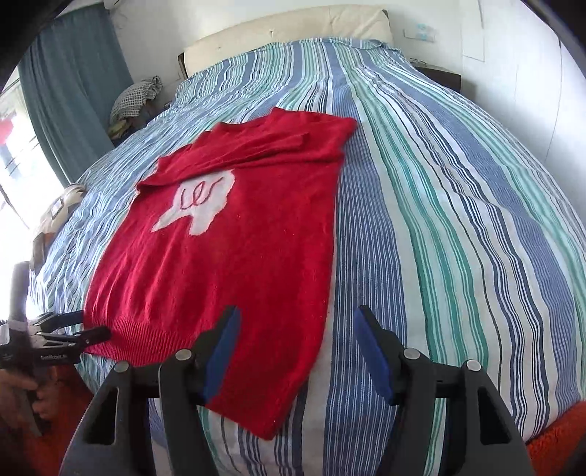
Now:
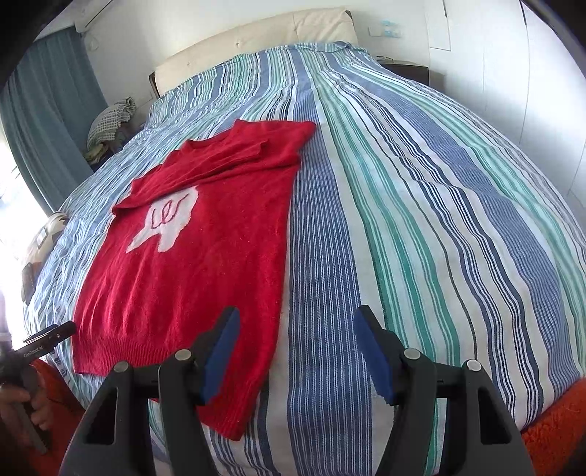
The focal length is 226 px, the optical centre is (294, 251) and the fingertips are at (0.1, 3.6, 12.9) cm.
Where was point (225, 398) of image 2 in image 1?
[260, 396]
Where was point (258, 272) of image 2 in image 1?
[303, 268]
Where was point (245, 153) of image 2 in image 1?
[285, 142]
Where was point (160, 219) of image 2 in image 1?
[191, 200]
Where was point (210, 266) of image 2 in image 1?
[249, 255]
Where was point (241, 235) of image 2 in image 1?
[284, 227]
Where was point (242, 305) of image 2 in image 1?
[282, 302]
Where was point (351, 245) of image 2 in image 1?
[397, 251]
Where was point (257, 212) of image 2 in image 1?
[301, 205]
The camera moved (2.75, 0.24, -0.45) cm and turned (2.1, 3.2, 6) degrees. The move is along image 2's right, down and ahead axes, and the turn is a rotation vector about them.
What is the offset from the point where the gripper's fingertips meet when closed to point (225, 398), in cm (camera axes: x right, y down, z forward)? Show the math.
Same point in image 1: (260, 396)
Lens distortion: too large to triangulate
Estimated depth ~ 12.1 cm
Right of the camera ~ -4.6 cm
Down from the camera ~ 9.7 cm
Offset = (right, down, depth) - fingertips = (-4.6, 9.7, 12.1) - (0.1, 3.6, 12.9) = (-4.7, 6.1, -0.8) cm
Between the fingers? no
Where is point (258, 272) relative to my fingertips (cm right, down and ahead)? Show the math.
Same point in image 1: (303, 268)
Lens distortion: small
With the camera's turn undone = (303, 268) rotated by (-2.1, -3.2, -6) degrees = (293, 276)
Parallax in x = 293 - 258 = 35 px
Pixels from centre = 293 - 294 = -1 px
Depth = (focal length * move right - pixels from centre * move ahead) / parallax = (226 * 2.75 - (-1) * (-0.45)) / 35 = (621.5 - 0.45) / 35 = 621.05 / 35 = 17.7 cm
Right of the camera = (x - centre x) * depth / focal length = (258 - 294) * 17.7 / 226 = -2.8 cm
Down from the camera = (y - centre y) * depth / focal length = (272 - 251) * 17.7 / 226 = 1.6 cm
Offset = (right, down, depth) - fingertips = (-2.8, 1.6, 17.7) - (0.1, 3.6, 12.9) = (-2.9, -2.0, 4.8) cm
Between the fingers? no
